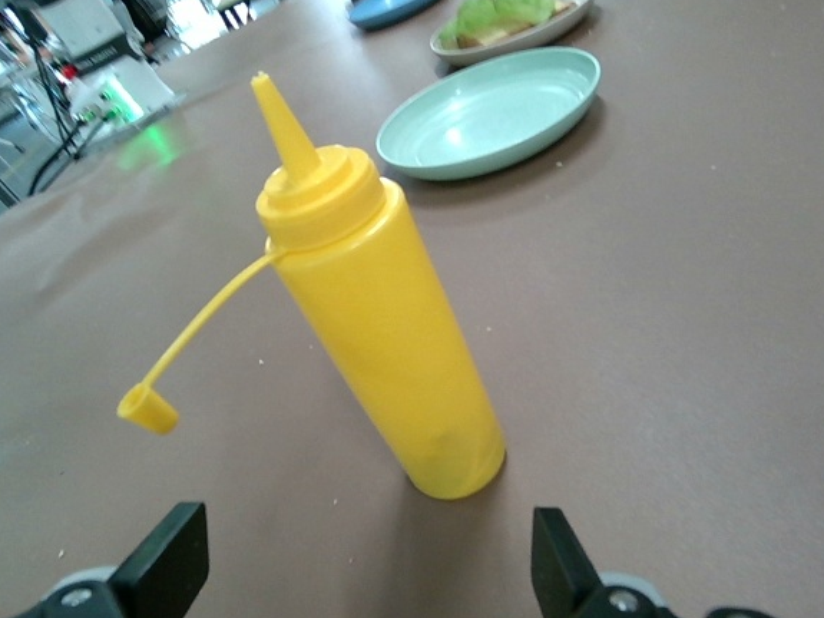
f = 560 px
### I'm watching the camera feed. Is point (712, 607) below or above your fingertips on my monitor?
Below.

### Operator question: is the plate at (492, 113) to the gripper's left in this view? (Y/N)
N.

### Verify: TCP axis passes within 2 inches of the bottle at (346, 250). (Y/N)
N.

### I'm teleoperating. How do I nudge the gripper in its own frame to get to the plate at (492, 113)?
Right 3.4 inches / up 8.0 inches / forward 14.3 inches.

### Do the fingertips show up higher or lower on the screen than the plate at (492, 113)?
Lower.

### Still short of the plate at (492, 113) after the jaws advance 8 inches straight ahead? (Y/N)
Y.

